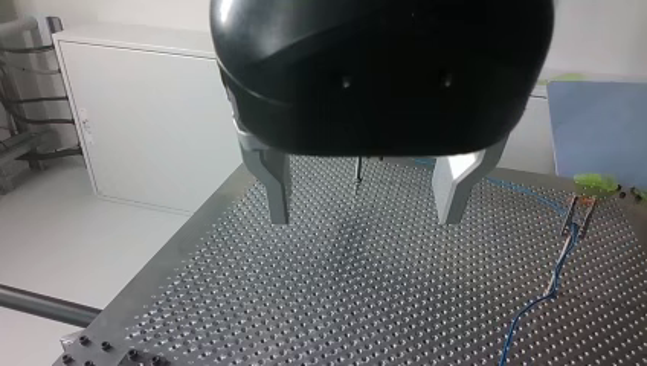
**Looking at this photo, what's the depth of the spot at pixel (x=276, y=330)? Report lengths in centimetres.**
~60.4 centimetres

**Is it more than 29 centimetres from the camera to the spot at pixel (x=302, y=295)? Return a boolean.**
true

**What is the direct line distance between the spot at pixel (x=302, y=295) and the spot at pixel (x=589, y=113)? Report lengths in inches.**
~39.1 inches

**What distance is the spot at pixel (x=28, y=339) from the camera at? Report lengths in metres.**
~1.508 metres

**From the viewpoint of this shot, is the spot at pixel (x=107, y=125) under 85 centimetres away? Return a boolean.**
false

